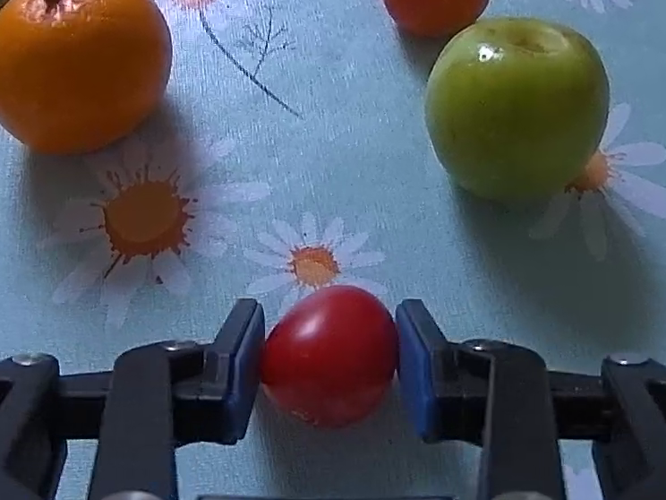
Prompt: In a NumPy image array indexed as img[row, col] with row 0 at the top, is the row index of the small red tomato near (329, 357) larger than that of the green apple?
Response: yes

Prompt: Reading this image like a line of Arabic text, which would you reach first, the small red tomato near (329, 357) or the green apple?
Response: the green apple

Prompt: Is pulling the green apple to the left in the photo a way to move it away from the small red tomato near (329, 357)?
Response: no

